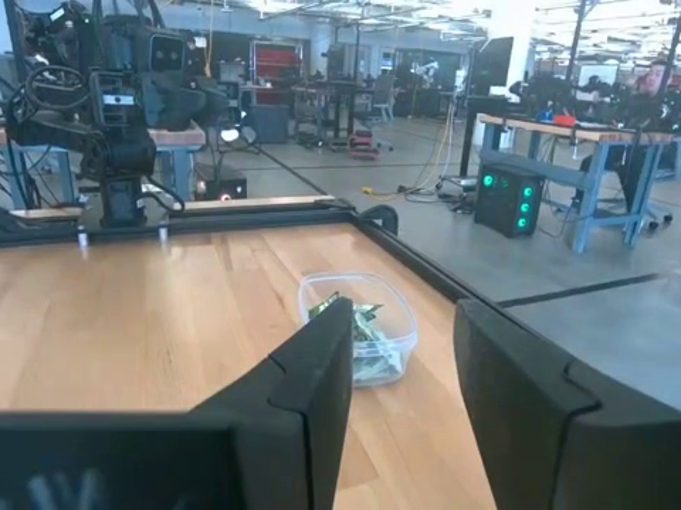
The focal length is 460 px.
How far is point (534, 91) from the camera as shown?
3.495 metres

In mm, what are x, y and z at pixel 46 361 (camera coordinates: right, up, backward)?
(-251, -91, -401)

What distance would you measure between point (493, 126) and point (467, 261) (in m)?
1.530

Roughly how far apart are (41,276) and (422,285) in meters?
0.458

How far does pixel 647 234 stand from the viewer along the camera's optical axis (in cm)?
369.0

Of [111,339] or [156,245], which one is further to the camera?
[156,245]

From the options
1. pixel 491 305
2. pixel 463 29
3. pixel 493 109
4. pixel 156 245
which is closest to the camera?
pixel 491 305

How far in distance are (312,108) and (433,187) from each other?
5.767 feet

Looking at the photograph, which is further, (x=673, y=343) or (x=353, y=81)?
(x=353, y=81)

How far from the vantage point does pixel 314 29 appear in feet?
16.452

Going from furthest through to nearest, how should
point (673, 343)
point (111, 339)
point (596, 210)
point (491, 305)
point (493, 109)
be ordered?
point (493, 109), point (596, 210), point (673, 343), point (491, 305), point (111, 339)

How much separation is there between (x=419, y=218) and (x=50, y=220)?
3310mm

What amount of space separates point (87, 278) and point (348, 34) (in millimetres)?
5091

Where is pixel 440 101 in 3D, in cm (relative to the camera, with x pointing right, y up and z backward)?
(112.7, 173.1, -512.8)

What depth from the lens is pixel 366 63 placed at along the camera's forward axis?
507.7 cm

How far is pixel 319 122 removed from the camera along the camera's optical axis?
5250 millimetres

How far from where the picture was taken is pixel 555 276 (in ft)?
9.200

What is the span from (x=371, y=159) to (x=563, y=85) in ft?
7.443

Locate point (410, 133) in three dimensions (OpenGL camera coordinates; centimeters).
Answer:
(79.8, 137.3, -518.2)

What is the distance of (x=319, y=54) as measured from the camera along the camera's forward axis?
509.7 cm

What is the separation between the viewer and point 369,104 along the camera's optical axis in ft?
17.018

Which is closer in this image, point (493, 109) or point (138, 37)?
point (138, 37)

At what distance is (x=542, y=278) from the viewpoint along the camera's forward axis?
2.774 metres
